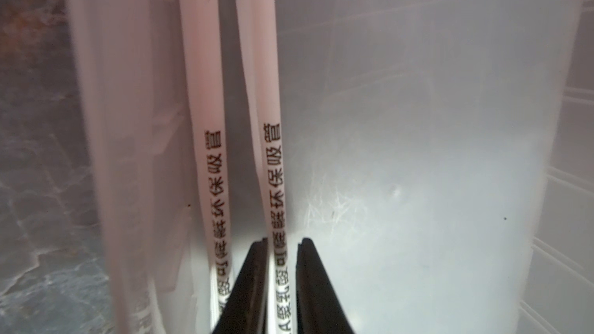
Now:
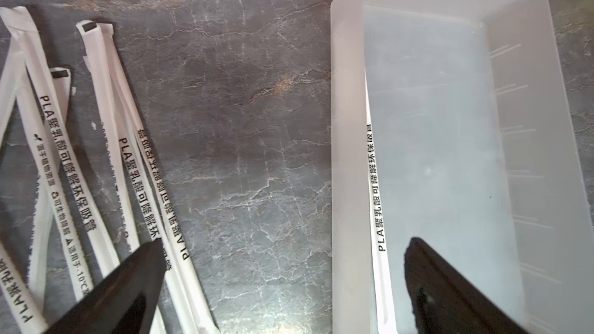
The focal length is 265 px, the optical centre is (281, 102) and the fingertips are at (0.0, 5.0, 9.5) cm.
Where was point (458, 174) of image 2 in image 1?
[460, 193]
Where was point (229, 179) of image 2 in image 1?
out of view
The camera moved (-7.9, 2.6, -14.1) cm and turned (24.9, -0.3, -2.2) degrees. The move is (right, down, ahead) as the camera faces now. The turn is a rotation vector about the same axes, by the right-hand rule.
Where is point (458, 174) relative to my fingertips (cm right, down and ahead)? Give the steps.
Match in image 1: (460, 193)
Lens distortion: small
Without the rotation = (460, 193) rotated by (-24.9, 0.3, 2.2) degrees = (513, 368)
Disparity in y = 368 - 174 = 194 px
Pixels from centre = 368 - 102 = 266 px
Depth = (focal length * move down - pixels from centre * move ahead) / disparity = (265 * 2.6 - 266 * (-14.1)) / 194 = (689 - (-3750.6)) / 194 = 4439.6 / 194 = 22.9 cm
Right of the camera: about 15.3 cm
Down from the camera: about 5.8 cm
Offset = (right, down, depth) - fingertips = (15.3, 5.8, 22.9) - (0.0, 5.0, 9.5) = (15.3, 0.8, 13.4) cm
Between the fingers? no
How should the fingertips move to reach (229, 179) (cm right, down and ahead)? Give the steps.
Match in image 1: out of view, so can't triangulate
Estimated depth: about 20.0 cm
Right of the camera: about -4.0 cm
Down from the camera: about 5.4 cm
Offset = (right, down, depth) - fingertips = (-4.0, 5.4, 20.0) - (0.0, 5.0, 9.5) = (-4.0, 0.4, 10.5) cm
Between the fingers? no
